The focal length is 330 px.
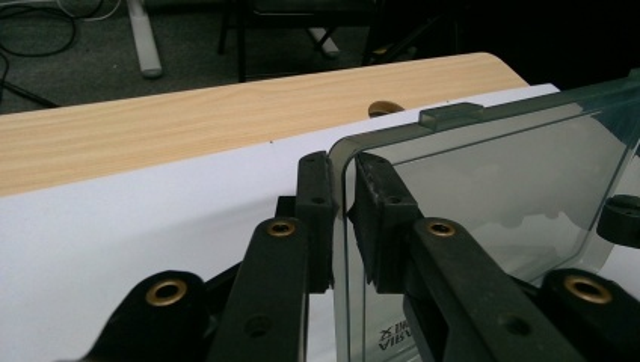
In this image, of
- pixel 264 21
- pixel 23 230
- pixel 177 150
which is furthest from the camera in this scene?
pixel 264 21

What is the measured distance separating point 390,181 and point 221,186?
0.604 ft

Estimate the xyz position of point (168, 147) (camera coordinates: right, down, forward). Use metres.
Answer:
(-0.131, -0.029, 0.282)

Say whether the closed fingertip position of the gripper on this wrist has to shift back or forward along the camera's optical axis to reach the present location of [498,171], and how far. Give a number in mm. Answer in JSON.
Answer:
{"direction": "forward", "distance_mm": 50}

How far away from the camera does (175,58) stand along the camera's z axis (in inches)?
49.41

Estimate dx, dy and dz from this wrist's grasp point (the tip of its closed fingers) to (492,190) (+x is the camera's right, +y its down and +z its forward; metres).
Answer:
(0.081, 0.009, 0.055)

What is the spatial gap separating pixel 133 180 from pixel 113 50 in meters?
1.261

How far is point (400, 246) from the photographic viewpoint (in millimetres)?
77

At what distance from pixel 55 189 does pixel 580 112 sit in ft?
1.050

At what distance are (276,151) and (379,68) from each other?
8.26 inches

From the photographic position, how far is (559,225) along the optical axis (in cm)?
20.1

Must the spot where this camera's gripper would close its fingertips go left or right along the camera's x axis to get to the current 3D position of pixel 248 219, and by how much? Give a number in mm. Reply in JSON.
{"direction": "left", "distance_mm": 56}

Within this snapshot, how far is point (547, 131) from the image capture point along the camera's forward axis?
0.162 m

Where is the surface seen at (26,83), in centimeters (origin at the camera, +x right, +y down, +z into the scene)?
(-94.5, -31.4, 104.8)

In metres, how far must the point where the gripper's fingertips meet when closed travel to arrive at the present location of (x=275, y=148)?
0.175

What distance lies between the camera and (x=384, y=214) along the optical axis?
0.076 meters

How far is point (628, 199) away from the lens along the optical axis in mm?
196

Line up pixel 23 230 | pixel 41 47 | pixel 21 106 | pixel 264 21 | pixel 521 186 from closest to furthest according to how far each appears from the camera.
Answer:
pixel 521 186 → pixel 23 230 → pixel 264 21 → pixel 21 106 → pixel 41 47

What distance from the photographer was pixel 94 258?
200 mm

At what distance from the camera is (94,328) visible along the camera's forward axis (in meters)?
0.179

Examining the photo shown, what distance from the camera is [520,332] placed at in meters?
0.048

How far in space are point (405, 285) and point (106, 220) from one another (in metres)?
0.212

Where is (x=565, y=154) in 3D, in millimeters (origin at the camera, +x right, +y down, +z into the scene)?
(133, -14, 176)

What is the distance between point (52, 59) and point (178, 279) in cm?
146.1

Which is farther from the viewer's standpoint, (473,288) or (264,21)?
(264,21)

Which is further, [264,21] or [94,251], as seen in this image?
[264,21]

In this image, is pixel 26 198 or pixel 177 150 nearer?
pixel 26 198
